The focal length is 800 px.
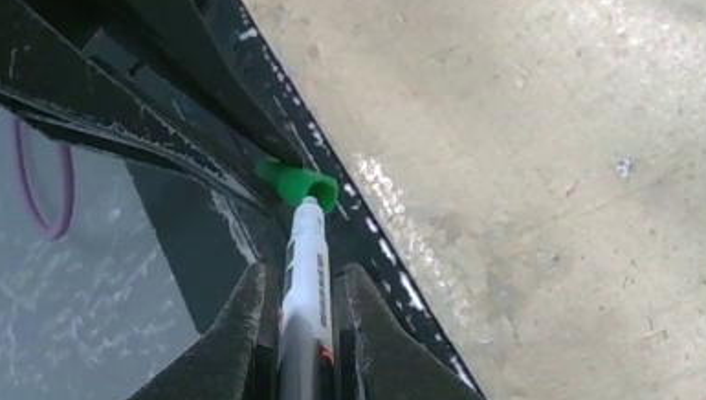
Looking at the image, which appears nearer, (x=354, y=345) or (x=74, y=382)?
(x=354, y=345)

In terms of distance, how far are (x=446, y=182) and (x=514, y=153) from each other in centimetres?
3.2

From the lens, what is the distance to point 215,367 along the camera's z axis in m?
0.107

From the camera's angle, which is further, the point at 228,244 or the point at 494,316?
the point at 228,244

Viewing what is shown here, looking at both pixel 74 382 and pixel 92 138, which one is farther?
pixel 74 382

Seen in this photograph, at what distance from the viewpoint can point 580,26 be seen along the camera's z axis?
0.323 m

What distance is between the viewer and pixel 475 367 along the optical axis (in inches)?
12.59

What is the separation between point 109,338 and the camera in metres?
0.432

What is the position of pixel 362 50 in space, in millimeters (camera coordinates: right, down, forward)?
(4, -71, 380)

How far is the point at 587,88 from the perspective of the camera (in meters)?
0.318

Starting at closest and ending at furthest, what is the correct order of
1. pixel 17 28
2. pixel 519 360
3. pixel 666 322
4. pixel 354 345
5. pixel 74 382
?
1. pixel 354 345
2. pixel 17 28
3. pixel 666 322
4. pixel 519 360
5. pixel 74 382

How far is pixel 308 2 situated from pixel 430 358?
0.317 metres

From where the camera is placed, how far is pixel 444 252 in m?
0.340

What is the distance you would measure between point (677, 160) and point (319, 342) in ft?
0.712

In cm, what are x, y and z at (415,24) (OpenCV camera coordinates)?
(2.8, -8.0, 36.5)

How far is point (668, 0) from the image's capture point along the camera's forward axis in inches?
12.03

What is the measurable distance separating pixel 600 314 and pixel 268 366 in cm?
21.6

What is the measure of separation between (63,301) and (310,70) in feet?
0.667

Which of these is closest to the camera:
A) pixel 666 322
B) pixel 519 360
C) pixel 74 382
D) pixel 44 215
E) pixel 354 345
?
pixel 354 345

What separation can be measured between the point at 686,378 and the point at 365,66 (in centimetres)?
19.2

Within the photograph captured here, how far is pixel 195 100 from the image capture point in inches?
8.39

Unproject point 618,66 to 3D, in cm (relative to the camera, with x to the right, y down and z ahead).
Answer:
(10.3, -5.1, 31.2)

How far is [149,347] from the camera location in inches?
16.34
